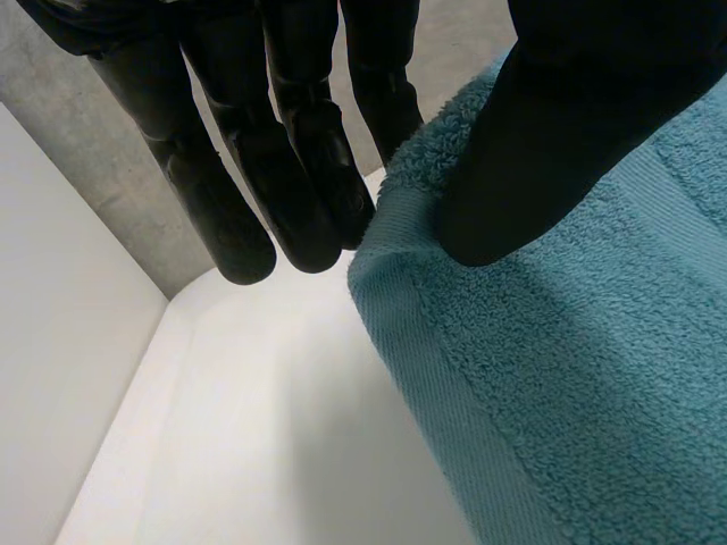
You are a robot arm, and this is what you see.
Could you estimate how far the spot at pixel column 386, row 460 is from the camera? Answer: Roughly 18.9cm.
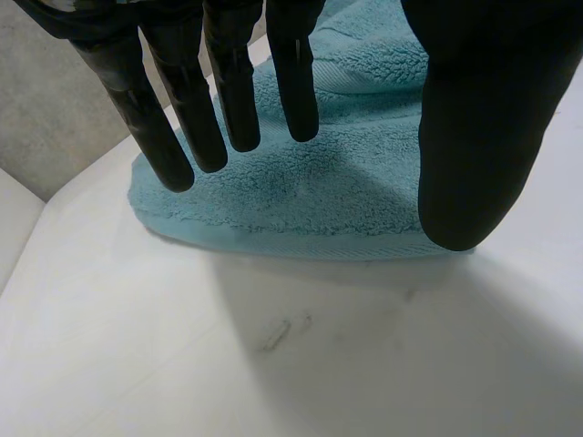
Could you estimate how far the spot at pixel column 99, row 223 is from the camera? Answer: Roughly 36.0cm.
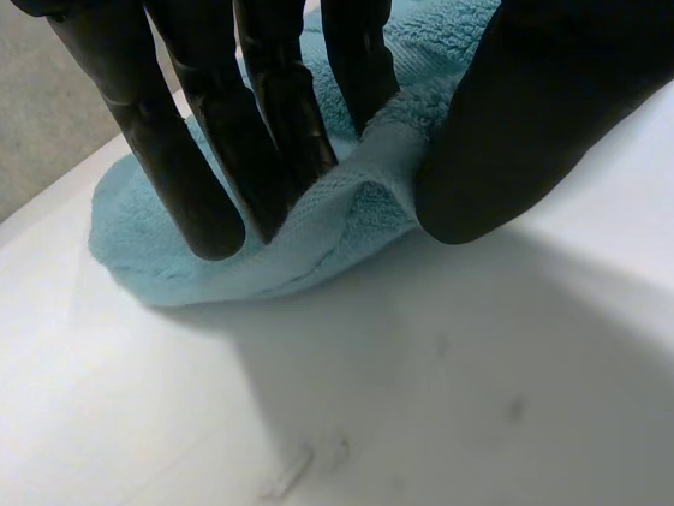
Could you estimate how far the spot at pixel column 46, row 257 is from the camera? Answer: Roughly 35.4cm.
